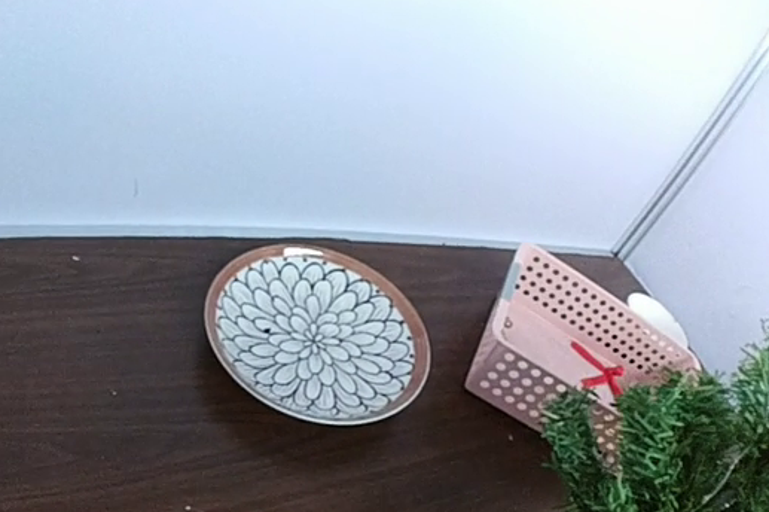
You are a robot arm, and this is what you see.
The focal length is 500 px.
> If this image were projected onto a see-through screen, is the red bow on the left or right for viewers behind the screen?
left
> Because of the red bow, which side of the frame is the risky lane, right or left?
right
> If you cut the photo in half but wanted to keep the pink basket at column 558, row 334, which half would you keep, left or right?
right
> Viewed in portrait after an anticlockwise quarter-turn, does the pink basket at column 558, row 334 lie toward the bottom or top?
top
